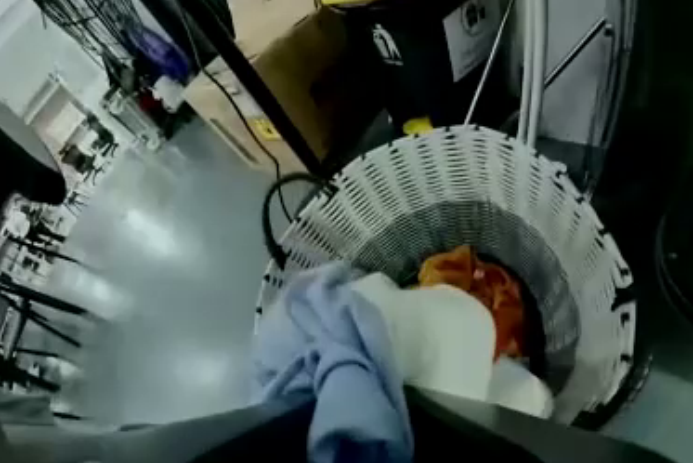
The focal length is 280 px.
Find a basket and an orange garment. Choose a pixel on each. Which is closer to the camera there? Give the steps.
Basket: at (431, 192), depth ≈ 44.2 cm
Orange garment: at (457, 268), depth ≈ 50.0 cm
Compare the depths: 44.2 < 50.0
Answer: basket
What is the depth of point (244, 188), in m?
1.128
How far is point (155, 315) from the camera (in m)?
0.947
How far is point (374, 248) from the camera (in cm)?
47.4
